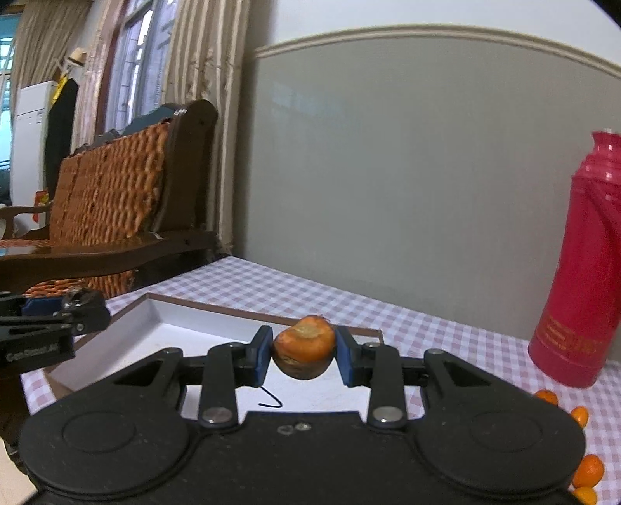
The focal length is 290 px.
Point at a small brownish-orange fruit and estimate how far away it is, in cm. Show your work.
Pixel: (302, 349)
Edge pixels: (278, 367), (333, 332)
Apparent span = √((333 - 278)² + (367 - 332)²) = 65 px
True span ≈ 3.0 cm
Distance = focal length × true span / apparent span = 290 × 3.0 / 65 = 13.4 cm
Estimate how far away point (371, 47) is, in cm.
46.6
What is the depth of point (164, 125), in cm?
62.0
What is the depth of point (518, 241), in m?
0.407
